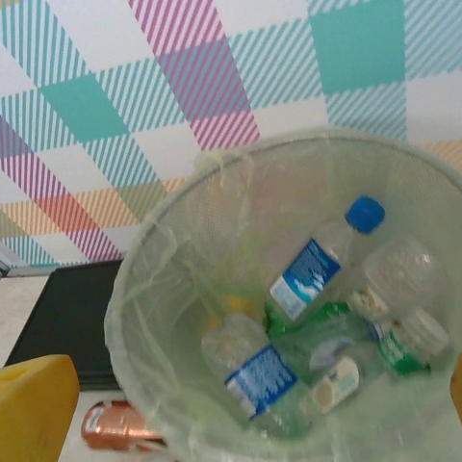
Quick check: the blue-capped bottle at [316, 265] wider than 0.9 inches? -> Yes.
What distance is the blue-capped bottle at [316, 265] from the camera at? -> Approx. 36.3 centimetres.
